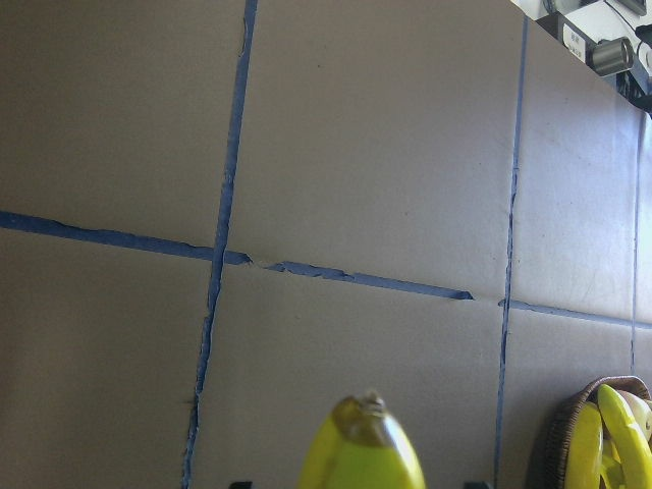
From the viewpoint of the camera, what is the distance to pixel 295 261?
40.9 centimetres

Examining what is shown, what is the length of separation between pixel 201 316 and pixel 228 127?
0.488 ft

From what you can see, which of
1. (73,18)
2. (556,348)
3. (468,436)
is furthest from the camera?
(556,348)

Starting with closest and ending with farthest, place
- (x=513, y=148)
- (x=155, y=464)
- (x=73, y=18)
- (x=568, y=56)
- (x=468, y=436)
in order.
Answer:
(x=73, y=18) < (x=155, y=464) < (x=468, y=436) < (x=513, y=148) < (x=568, y=56)

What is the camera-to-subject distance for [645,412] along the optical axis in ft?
2.174

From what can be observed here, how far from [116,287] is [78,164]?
0.085 metres

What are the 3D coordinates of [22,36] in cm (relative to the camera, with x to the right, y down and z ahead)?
(-18.9, -13.1, 29.3)

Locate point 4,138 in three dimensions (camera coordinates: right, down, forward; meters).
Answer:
(-0.195, -0.066, 0.285)

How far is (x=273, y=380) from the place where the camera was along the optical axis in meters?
0.391

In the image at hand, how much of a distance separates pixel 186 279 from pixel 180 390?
0.264 ft

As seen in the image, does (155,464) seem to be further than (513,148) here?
No

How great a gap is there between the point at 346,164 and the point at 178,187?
166 millimetres

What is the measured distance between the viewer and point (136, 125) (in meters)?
0.333

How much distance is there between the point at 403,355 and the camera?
48.5 centimetres

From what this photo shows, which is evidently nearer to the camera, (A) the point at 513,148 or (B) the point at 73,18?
(B) the point at 73,18

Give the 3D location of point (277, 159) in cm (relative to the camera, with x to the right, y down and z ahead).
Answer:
(-4.1, -7.5, 40.2)

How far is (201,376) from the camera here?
35.4 centimetres

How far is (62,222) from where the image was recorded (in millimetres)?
303

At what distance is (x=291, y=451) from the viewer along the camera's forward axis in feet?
1.310

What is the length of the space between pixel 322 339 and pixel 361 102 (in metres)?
0.231

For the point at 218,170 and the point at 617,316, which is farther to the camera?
the point at 617,316

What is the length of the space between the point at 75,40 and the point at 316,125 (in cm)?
19.7

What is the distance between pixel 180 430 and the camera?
0.343 m
